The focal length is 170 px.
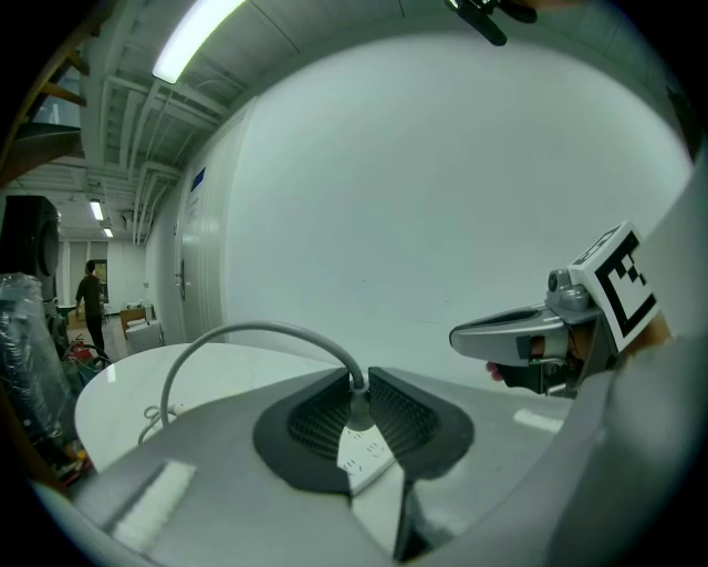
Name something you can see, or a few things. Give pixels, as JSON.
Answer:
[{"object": "person", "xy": [87, 294]}, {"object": "cable", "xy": [256, 326]}]

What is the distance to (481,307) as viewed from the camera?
0.315m

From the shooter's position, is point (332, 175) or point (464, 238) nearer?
point (464, 238)

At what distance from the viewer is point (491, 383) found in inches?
11.92

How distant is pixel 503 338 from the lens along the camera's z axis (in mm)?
103

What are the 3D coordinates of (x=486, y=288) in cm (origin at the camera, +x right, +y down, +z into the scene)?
(28.1, 0.9, 31.0)

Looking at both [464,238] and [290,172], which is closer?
[464,238]

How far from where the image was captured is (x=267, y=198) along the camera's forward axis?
0.529m

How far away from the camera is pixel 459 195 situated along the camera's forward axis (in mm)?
316

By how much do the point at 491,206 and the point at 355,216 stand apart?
0.323m

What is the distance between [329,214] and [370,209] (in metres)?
0.117

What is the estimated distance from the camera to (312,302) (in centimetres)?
47.5

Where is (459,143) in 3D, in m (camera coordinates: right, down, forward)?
(0.252, -0.344, 0.298)

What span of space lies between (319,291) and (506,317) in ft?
1.366

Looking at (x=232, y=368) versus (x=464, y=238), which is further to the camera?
(x=232, y=368)

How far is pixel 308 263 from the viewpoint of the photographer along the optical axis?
18.61 inches

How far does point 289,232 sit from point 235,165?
592 mm

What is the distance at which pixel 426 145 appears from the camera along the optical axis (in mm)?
329
